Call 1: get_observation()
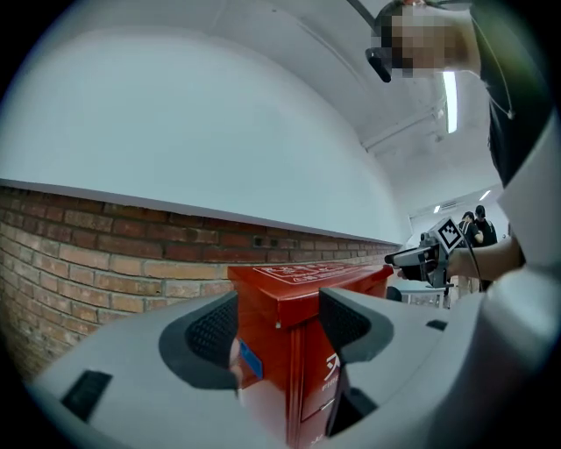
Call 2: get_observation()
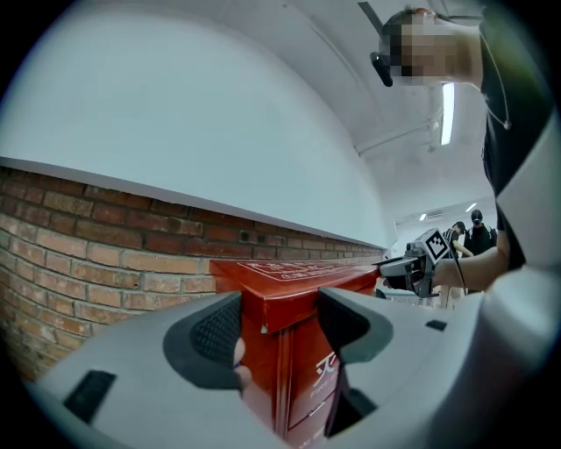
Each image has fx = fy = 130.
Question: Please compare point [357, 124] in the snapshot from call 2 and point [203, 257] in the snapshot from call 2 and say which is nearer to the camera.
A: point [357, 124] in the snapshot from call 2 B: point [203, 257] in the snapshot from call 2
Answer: B

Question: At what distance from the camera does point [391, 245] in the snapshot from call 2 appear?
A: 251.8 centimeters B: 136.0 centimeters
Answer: A

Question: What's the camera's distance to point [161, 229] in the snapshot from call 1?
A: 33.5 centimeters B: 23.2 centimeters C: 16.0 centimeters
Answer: A

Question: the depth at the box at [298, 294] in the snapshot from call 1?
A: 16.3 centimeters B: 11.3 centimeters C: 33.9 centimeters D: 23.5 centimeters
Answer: B

